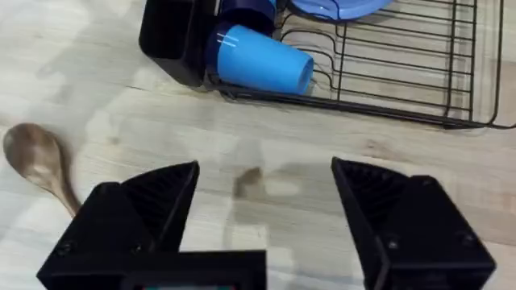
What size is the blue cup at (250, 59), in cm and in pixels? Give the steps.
Physical size ≈ 13.2 cm
Edges: (207, 45), (310, 79)
Apparent size = √((310 − 207)² + (79 − 45)²) = 108 px
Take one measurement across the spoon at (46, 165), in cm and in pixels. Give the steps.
Physical size ≈ 5.9 cm
Edges: (33, 183), (60, 149)
Apparent size = √((60 − 33)² + (183 − 149)²) = 43 px
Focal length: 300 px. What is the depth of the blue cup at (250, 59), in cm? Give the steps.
Distance = focal length × physical size ÷ apparent size = 300 × 13.2 ÷ 108 = 36.7 cm
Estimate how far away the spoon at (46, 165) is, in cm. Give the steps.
Distance = focal length × physical size ÷ apparent size = 300 × 5.9 ÷ 43 = 41.2 cm
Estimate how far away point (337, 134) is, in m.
0.436
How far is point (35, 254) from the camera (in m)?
0.415
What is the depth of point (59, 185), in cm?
41.1
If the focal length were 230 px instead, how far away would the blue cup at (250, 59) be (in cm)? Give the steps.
Distance = focal length × physical size ÷ apparent size = 230 × 13.2 ÷ 108 = 28.1 cm
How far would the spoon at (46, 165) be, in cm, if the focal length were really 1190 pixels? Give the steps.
Distance = focal length × physical size ÷ apparent size = 1190 × 5.9 ÷ 43 = 163.3 cm
